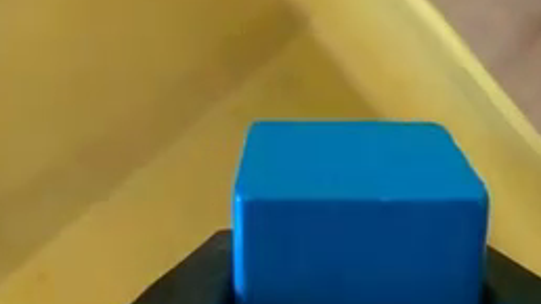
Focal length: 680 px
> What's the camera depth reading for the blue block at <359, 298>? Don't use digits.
eight centimetres
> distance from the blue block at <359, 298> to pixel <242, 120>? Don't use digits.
eight centimetres
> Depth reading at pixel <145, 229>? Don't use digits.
sixteen centimetres
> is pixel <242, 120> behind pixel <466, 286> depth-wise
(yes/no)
yes
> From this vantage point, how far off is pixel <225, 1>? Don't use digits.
fifteen centimetres
